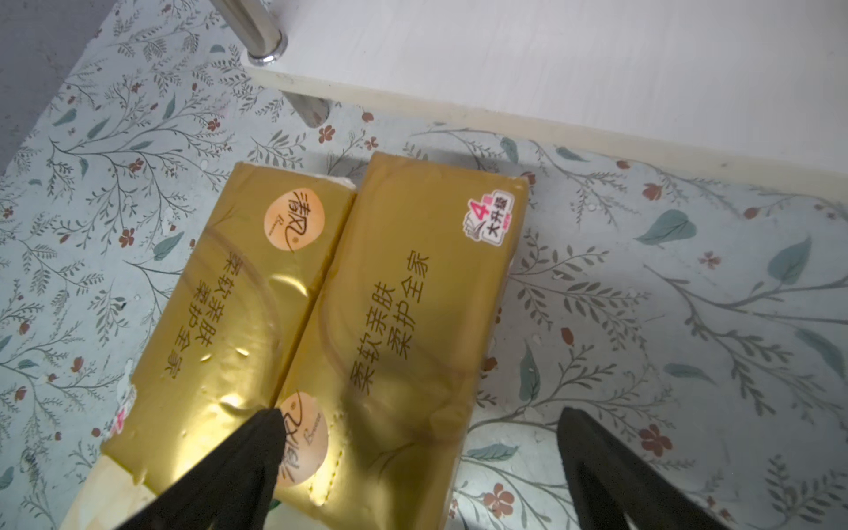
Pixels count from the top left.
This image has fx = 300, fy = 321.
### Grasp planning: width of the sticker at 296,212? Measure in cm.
3.2 centimetres, roughly.

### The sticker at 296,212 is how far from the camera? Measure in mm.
154 millimetres, roughly.

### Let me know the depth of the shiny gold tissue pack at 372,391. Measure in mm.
About 119 millimetres from the camera.

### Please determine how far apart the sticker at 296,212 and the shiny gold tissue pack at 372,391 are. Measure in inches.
Roughly 3.6 inches in a straight line.

